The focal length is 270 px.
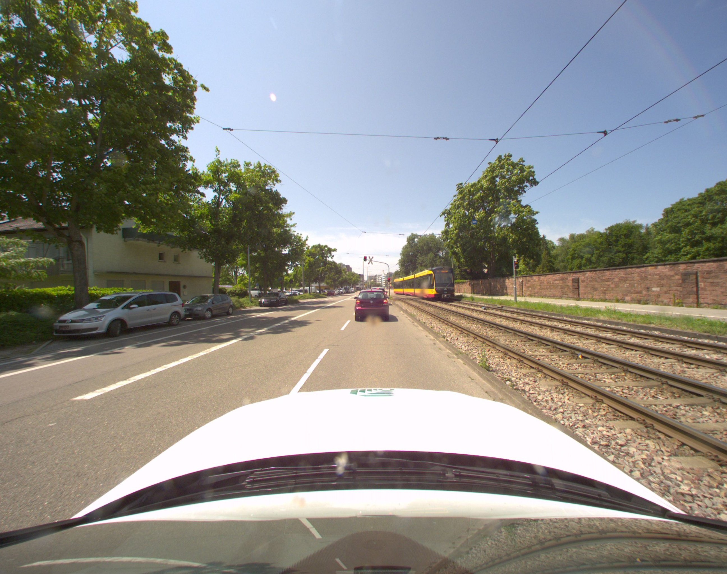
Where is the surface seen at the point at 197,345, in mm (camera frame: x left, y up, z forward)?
(4822, -1668, 7648)

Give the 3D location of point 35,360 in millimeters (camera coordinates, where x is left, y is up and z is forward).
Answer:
(8505, -1895, 6949)

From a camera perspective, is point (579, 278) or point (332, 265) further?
point (332, 265)

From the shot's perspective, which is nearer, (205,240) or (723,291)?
(723,291)

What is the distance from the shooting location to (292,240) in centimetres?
3477

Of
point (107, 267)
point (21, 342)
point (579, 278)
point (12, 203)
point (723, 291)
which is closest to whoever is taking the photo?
point (21, 342)

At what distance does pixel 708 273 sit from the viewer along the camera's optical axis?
38.3 ft

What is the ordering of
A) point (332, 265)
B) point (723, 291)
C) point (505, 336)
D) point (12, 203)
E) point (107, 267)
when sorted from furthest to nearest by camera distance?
point (332, 265) > point (107, 267) > point (723, 291) > point (12, 203) > point (505, 336)

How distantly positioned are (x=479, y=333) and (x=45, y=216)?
17.8 meters

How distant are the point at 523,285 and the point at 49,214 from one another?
106 ft

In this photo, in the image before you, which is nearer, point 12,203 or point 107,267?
point 12,203

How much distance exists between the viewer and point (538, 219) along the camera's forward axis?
105 feet

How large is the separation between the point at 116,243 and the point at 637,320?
106 feet

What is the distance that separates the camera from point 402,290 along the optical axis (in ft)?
169

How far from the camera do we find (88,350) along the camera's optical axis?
26.0ft

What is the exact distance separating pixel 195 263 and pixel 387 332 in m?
28.6

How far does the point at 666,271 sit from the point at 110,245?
36.1 meters

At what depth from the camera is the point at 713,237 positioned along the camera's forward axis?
41.3 meters

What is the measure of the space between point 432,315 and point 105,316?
13936 mm

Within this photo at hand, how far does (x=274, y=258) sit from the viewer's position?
101 ft

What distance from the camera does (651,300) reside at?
1409 centimetres

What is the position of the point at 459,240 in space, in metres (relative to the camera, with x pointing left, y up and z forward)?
(-12.56, 6.20, 37.82)

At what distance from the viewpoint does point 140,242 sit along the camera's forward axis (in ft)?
74.4
